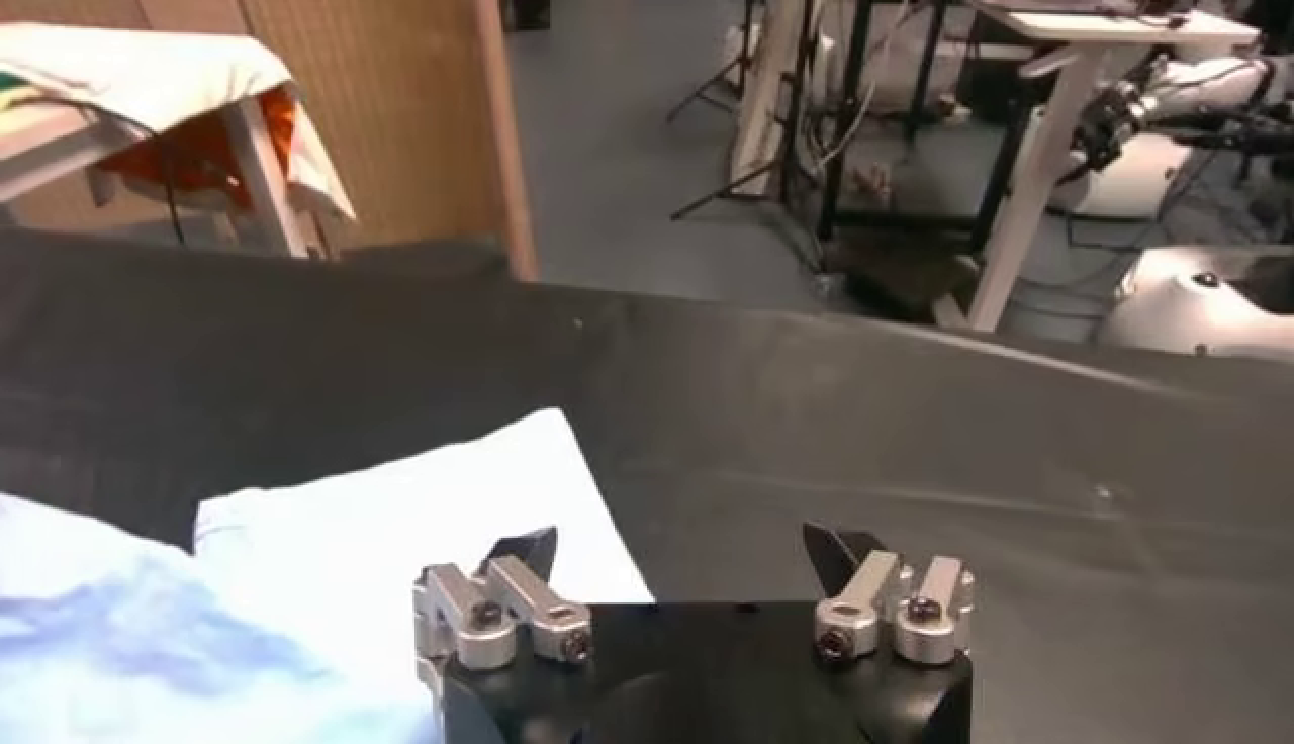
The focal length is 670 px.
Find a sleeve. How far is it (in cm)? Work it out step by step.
Location: (407, 530)
Opposite edges: (240, 604), (606, 507)
Apparent size = √((606 - 240)² + (604 - 507)²) = 379 px
True size ≈ 14.9 cm
Depth = focal length × true size / apparent size = 670 × 14.9 / 379 = 26.3 cm
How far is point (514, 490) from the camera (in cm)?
30.4
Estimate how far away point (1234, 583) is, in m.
0.27
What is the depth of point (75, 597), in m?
0.26
